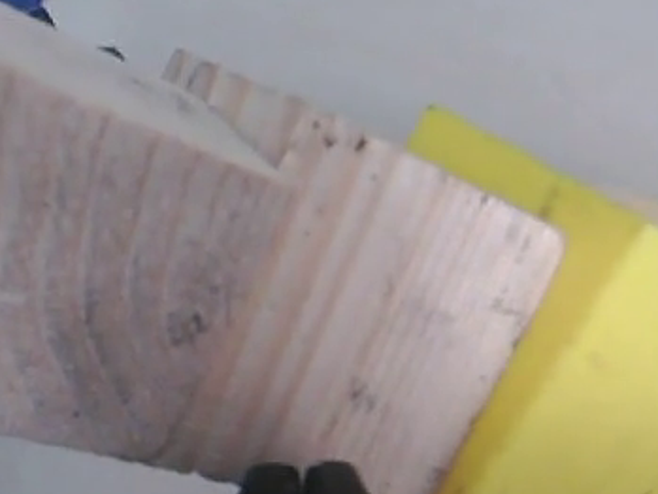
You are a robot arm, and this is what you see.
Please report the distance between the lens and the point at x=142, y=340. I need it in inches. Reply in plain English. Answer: From the viewpoint of this photo, the point at x=142, y=340 is 4.0 in away.
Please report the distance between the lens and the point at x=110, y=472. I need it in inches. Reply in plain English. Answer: From the viewpoint of this photo, the point at x=110, y=472 is 20.8 in away.
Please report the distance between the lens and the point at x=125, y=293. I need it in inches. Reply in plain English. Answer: From the viewpoint of this photo, the point at x=125, y=293 is 3.8 in away.
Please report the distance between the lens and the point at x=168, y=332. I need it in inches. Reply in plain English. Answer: From the viewpoint of this photo, the point at x=168, y=332 is 4.0 in away.
